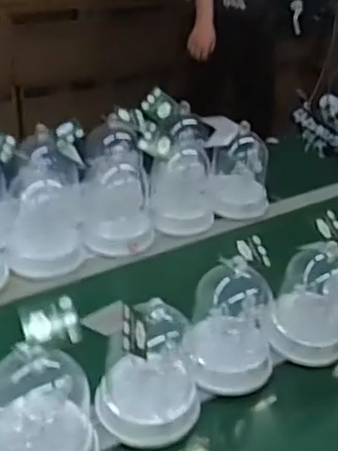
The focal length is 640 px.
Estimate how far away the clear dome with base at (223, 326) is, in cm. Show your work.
Opposite edges: (228, 258), (230, 396)
True span ≈ 22.5 cm
Apparent span = sqrt((230 - 228)^2 + (396 - 258)^2) = 138 px
Depth = focal length * true span / apparent span = 640 * 22.5 / 138 = 104.3 cm
